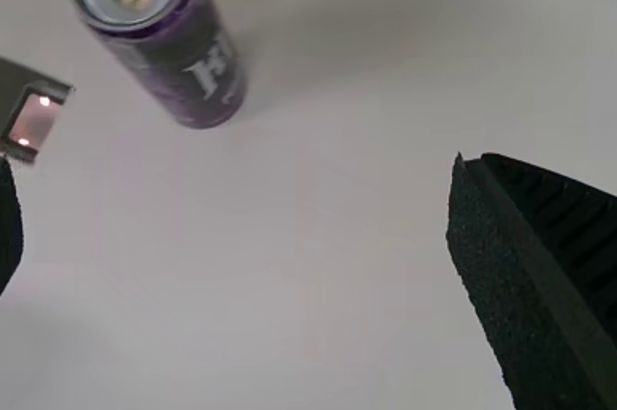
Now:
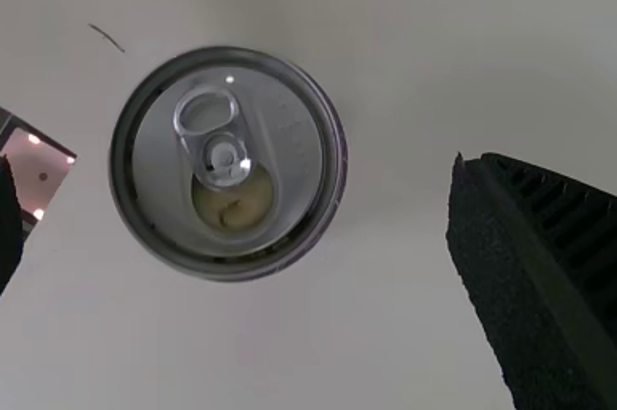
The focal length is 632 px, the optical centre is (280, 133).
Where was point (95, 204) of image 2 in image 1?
[89, 124]
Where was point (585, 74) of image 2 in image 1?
out of view
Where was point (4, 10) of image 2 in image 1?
[16, 5]
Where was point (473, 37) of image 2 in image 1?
out of view
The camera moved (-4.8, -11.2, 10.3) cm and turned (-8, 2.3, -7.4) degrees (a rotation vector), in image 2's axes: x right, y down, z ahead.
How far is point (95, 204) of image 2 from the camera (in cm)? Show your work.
Match in image 1: (89, 124)
Lens distortion: small
Corrected for the turn = (89, 124) rotated by (8, -2.3, 7.4) degrees = (67, 7)
Shift in y = 7 - 204 = -197 px
Pixels from centre = 7 - 133 = -126 px
Depth = (focal length * move down - pixels from centre * move ahead) / shift = (632 * (-11.2) - (-126) * 10.3) / (-197) = (-7078.4 - (-1297.8)) / (-197) = -5780.6 / (-197) = 29.3 cm
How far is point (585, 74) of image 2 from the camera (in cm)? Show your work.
Match in image 1: out of view, so can't triangulate
Depth ~ 29.4 cm
